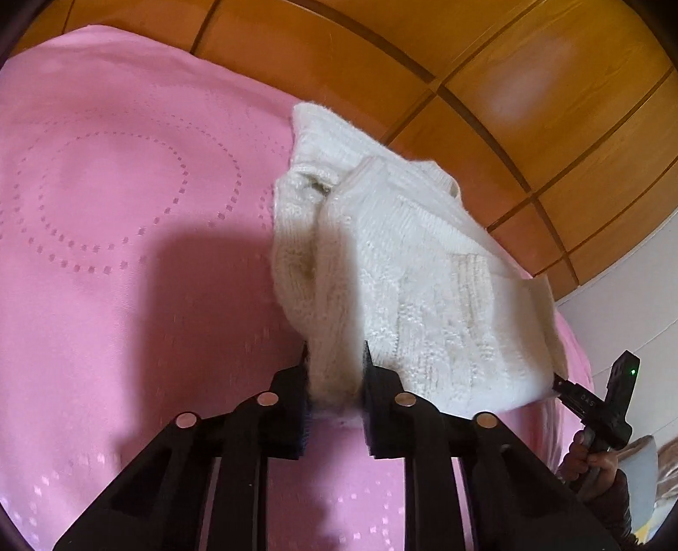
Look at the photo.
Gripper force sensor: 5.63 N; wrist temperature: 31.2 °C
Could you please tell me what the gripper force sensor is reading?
The gripper force sensor is reading 5.63 N.
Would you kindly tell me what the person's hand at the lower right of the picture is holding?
It is a black handheld gripper device with a small green light on it.
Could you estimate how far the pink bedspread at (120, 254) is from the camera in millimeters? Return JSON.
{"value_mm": 84}
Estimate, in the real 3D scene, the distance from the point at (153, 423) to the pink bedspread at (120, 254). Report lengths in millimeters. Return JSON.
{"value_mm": 68}
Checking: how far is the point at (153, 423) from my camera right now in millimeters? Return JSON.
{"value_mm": 63}
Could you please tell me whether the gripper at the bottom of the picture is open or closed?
The gripper is nearly closed, with its jaws pinching some fabric between them.
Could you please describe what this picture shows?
A black gripper pinches a white knitted garment lying on a pink patterned cover, with brown wooden panels behind it and a hand holding another black device at the right.
